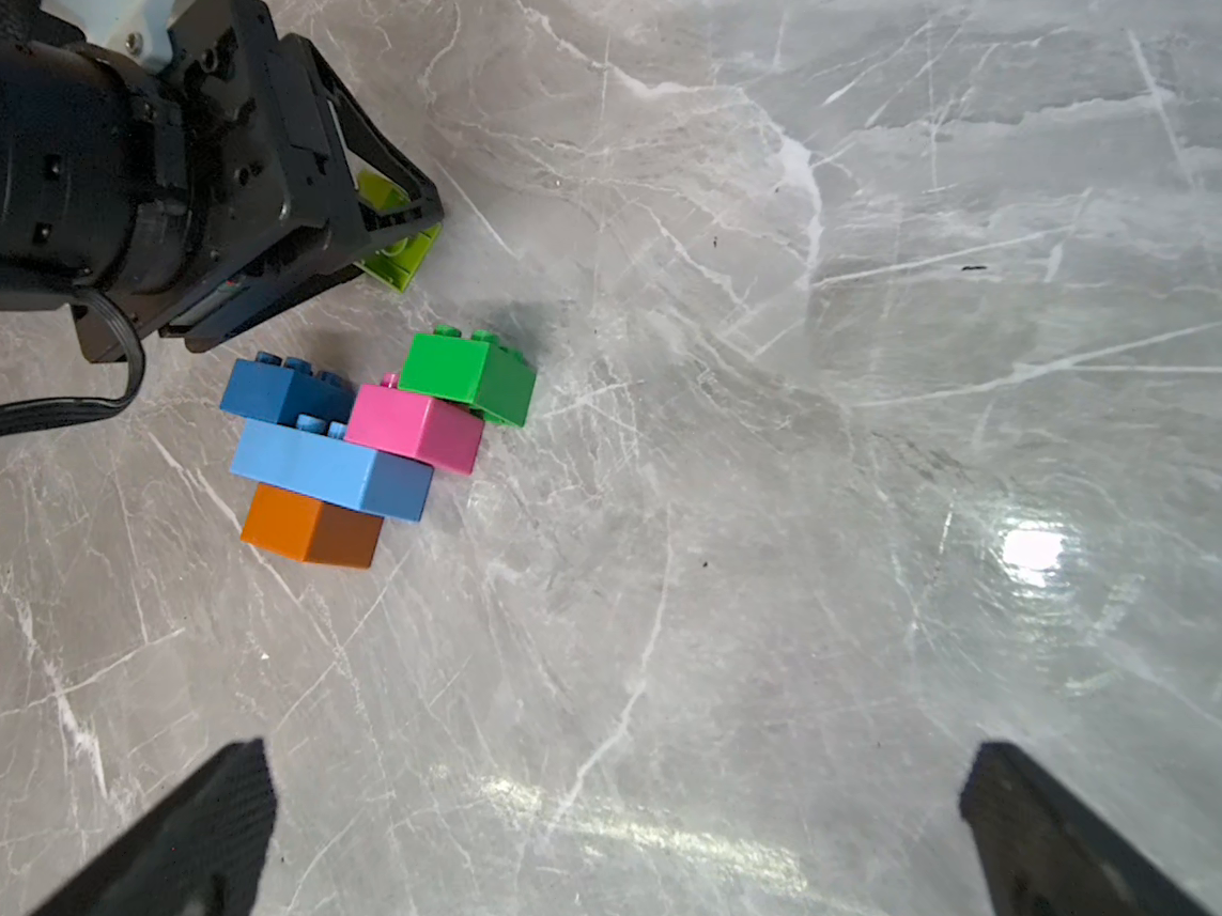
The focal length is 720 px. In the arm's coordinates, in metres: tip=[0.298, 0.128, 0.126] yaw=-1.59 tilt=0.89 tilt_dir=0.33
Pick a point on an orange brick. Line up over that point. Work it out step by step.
Orange brick: at (311, 528)
Spot straight below the gripper: (787, 719)
Gap right in the picture ~ -0.145 m
Gap up in the picture ~ 0.050 m
Picture right, in the arm's axes = (cos(yaw), sin(yaw)) = (cos(-1.59), sin(-1.59)) = (-0.019, -1.000)
Picture up, in the arm's axes = (-sin(yaw), cos(yaw)) = (1.000, -0.019)
Move = gap right * picture right + gap up * picture up = -0.145 * (-0.019, -1.000) + 0.050 * (1.000, -0.019) = (0.053, 0.144) m
New position = tip + move = (0.298, 0.128) + (0.053, 0.144) = (0.351, 0.272) m
Length of the move = sqrt(0.053**2 + 0.144**2) = 0.153 m
Lined up before moving (within 0.02 m)? 0.153 >= 0.02, so no
